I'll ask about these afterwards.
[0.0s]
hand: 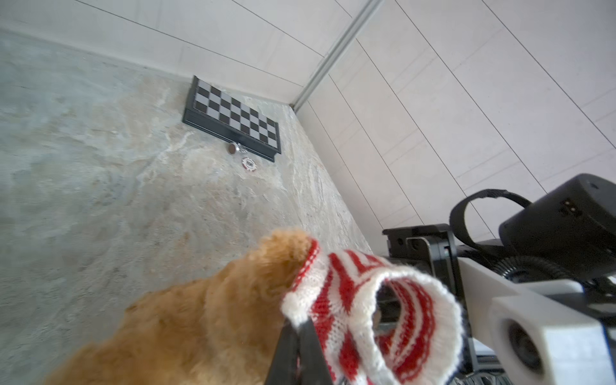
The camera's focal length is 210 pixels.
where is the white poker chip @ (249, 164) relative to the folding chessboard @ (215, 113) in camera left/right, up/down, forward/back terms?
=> 7.2 cm right, 11.0 cm down and 4.0 cm forward.
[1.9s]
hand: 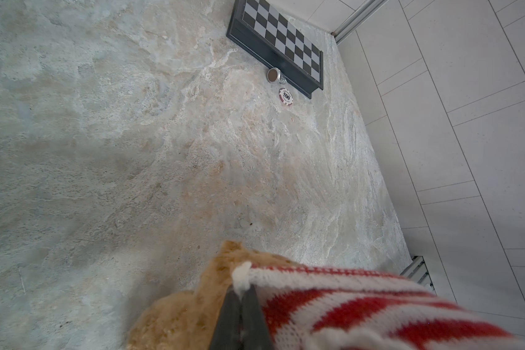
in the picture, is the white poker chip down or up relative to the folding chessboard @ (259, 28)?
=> Down.
